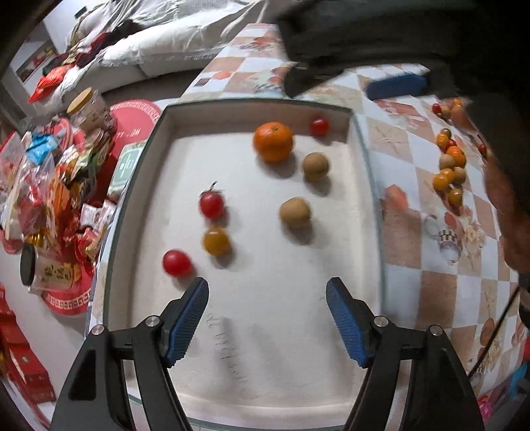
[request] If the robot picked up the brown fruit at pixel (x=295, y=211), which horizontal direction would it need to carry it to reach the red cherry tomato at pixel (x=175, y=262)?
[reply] left
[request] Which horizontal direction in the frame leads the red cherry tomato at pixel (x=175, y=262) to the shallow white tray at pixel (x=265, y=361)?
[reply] right
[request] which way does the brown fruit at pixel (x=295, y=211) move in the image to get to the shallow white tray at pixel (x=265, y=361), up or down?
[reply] down
